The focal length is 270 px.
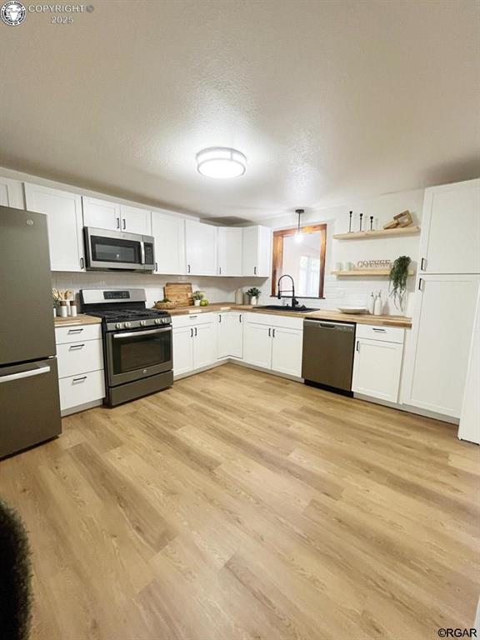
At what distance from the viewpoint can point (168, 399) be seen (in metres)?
3.09

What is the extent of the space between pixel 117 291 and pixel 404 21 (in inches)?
131

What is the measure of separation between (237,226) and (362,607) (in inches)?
192

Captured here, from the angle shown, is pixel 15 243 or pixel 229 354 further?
pixel 229 354

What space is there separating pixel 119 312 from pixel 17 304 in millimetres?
1298

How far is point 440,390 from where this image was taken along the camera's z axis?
8.55 ft

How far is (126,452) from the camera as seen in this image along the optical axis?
213cm

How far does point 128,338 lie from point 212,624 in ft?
7.72

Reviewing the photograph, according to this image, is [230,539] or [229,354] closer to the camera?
[230,539]

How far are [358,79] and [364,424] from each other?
263 cm

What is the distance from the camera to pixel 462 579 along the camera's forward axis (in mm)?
1241

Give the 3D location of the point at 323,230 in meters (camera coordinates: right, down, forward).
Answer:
(1.21, -1.30, 3.90)

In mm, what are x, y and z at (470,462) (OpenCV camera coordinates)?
(1785, 1100, 2086)

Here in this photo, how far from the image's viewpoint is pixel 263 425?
2562mm

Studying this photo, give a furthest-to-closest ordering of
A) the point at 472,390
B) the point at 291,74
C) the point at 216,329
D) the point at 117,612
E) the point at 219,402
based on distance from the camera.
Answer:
the point at 216,329
the point at 219,402
the point at 472,390
the point at 291,74
the point at 117,612

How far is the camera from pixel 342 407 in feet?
9.73

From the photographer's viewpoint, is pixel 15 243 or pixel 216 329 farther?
pixel 216 329

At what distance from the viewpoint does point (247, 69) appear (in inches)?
53.5

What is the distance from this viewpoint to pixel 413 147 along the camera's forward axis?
6.89 feet

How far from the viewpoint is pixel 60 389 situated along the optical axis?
254 cm

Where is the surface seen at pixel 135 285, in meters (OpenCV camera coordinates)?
(-1.44, -0.48, 3.71)

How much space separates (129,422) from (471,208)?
3.65 metres

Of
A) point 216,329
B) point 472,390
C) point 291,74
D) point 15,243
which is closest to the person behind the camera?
point 291,74
